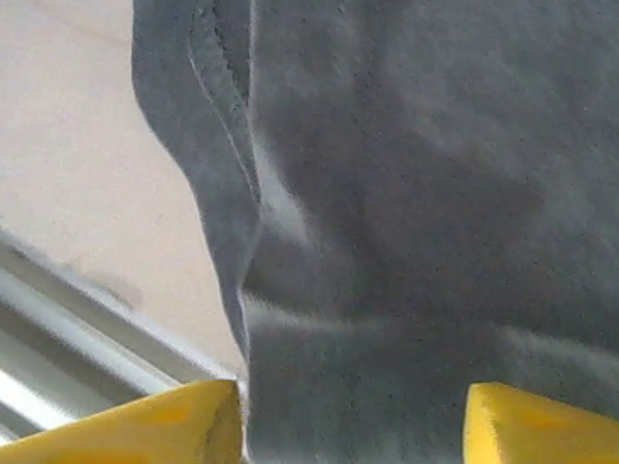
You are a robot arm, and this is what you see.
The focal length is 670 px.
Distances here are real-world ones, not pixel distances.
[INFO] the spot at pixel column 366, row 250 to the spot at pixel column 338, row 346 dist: 21 mm
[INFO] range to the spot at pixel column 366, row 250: 123 mm
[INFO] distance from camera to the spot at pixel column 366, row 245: 123 mm
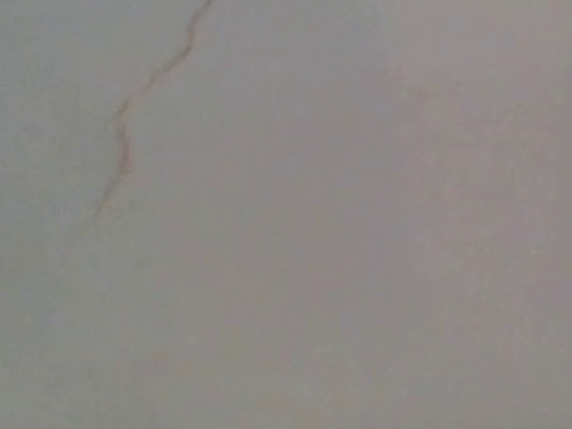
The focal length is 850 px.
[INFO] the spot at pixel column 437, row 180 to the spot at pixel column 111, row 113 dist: 82 mm
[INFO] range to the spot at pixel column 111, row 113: 214 mm
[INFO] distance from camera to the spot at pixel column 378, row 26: 215 mm
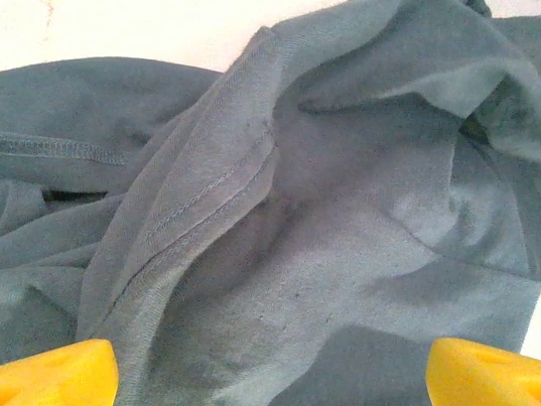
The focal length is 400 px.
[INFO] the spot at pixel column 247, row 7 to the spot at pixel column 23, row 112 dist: 138 mm
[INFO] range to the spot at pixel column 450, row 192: 171 mm
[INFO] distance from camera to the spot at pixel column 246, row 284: 132 mm
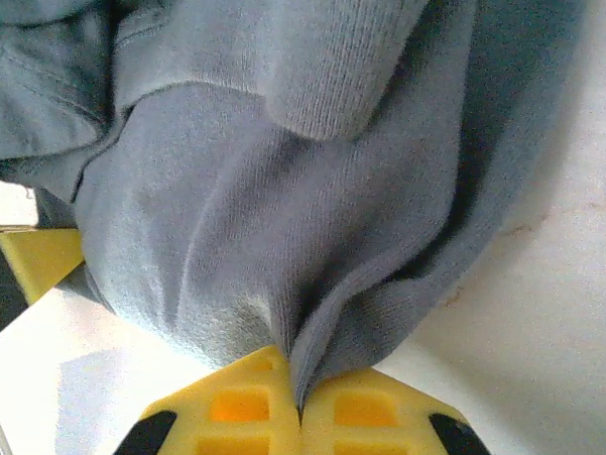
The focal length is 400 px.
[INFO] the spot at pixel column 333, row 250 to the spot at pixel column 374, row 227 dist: 10 mm
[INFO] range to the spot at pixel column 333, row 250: 88 mm
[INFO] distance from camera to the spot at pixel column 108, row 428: 234 mm
